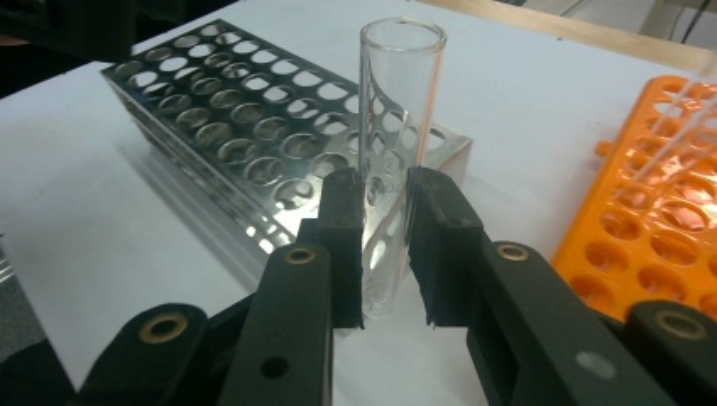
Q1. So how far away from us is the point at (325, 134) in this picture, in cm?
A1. 19.6

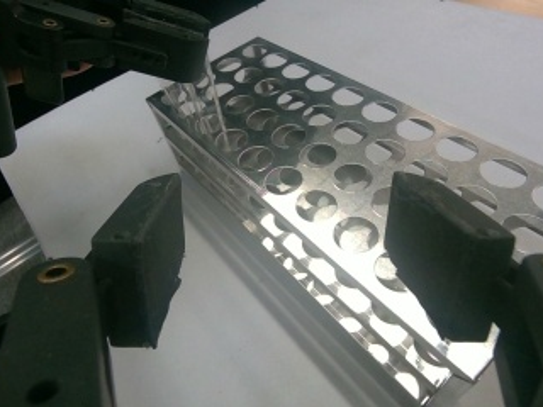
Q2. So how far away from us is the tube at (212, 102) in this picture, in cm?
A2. 22.7

